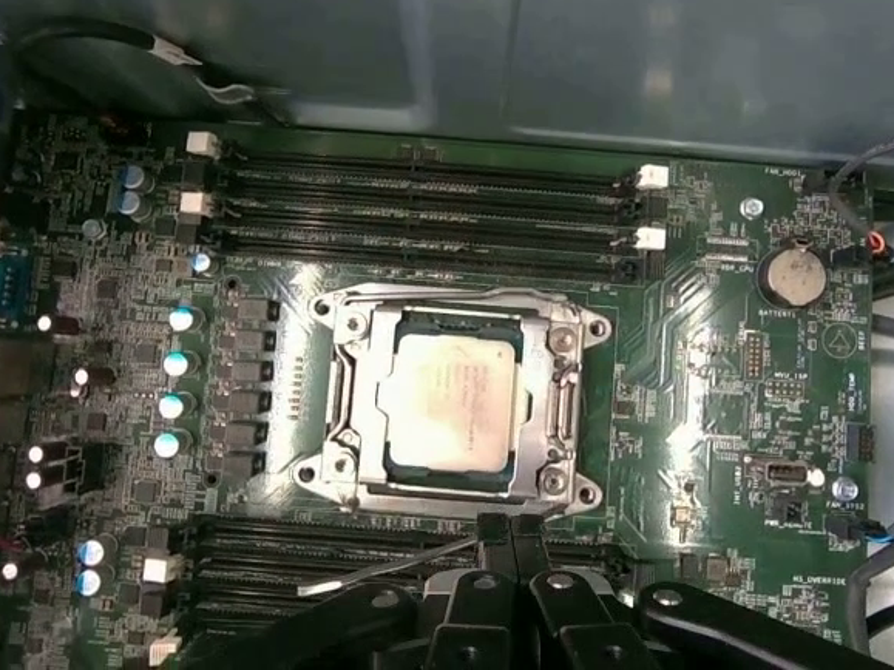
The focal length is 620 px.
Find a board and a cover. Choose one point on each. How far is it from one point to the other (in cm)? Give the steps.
Board: at (720, 394), depth ~ 20.8 cm
Cover: at (562, 394), depth ~ 20.1 cm
Offset across the image ~ 5.5 cm
Depth offset = 20.8 - 20.1 = 0.7 cm
Straight-line distance = sqrt(offset across the image**2 + depth offset**2) = sqrt(5.5**2 + 0.7**2) = 5.5 cm
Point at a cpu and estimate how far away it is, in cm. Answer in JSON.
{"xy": [457, 397], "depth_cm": 19.9}
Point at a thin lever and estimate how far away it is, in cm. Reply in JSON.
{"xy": [389, 567], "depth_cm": 19.5}
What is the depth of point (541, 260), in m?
0.208
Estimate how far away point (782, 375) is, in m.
0.209
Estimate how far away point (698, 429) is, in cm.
20.7
